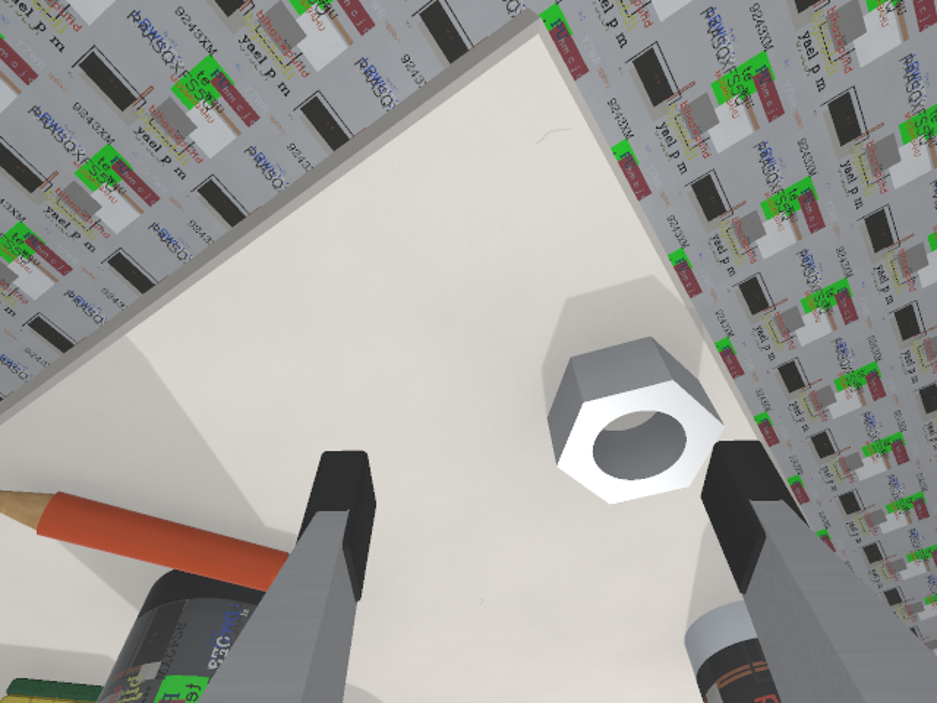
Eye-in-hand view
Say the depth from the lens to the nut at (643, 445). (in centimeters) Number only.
17.5
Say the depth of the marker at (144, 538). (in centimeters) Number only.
18.9
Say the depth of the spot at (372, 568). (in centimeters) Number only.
21.6
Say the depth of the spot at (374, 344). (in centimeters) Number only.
16.4
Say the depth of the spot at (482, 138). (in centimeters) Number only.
13.4
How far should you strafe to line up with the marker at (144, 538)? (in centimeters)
left by 11.5
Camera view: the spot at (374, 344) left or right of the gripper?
left
